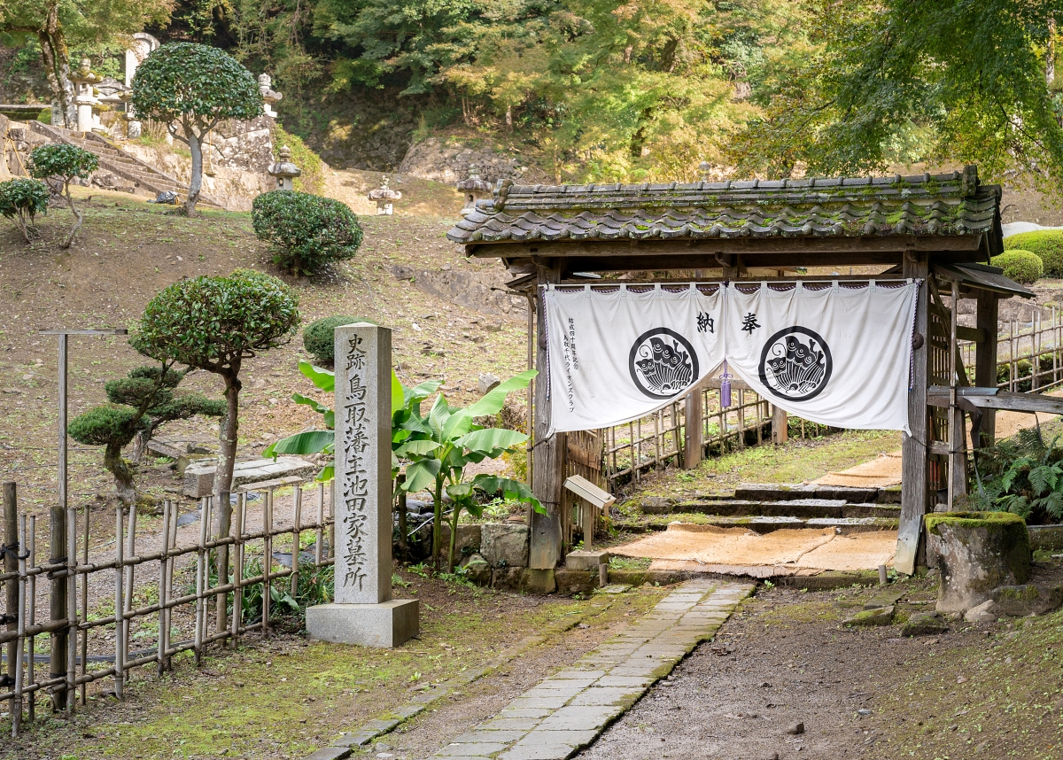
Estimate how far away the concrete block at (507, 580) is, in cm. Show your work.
Edge pixels: (491, 579), (521, 578)
Real size ≈ 30.5 cm
Apparent size = √((521 - 491)² + (579 - 578)²) = 30 px
Focal length ≈ 1000 px
Distance = focal length · real size / apparent size = 1000 · 30.5 / 30 = 1016.7 cm
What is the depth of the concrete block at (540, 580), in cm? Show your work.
Edge pixels: (520, 581), (556, 581)
Real size ≈ 36.0 cm
Apparent size = 556 - 520 = 36 px
Distance = focal length · real size / apparent size = 1000 · 36.0 / 36 = 1000.0 cm
